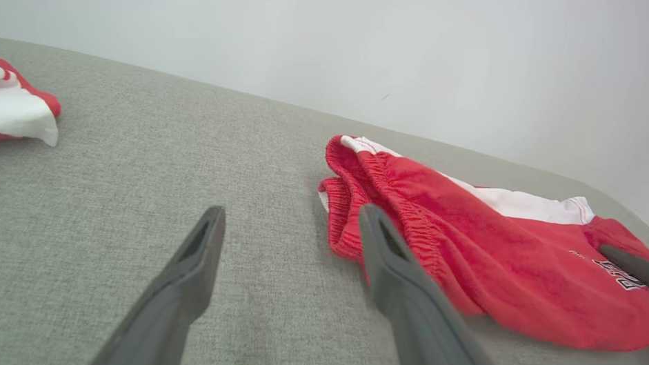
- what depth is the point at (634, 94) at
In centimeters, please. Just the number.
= 74.1
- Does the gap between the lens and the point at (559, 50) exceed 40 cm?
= Yes
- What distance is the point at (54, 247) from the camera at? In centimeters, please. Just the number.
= 14.4
